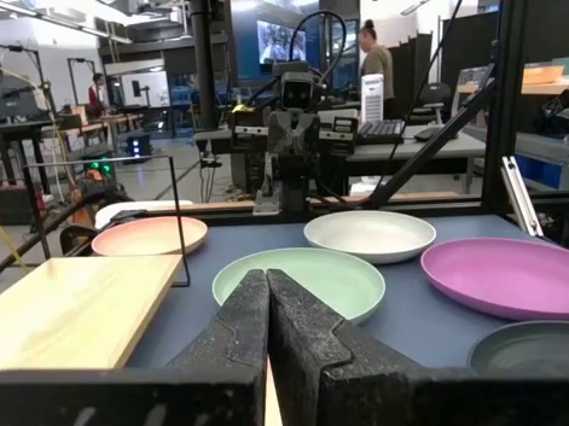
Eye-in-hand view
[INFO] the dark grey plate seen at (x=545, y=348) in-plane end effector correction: right 25.1 cm; down 15.8 cm
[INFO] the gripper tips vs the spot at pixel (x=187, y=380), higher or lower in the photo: higher
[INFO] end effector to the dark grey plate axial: 17.6 cm
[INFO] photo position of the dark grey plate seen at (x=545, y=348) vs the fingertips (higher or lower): lower
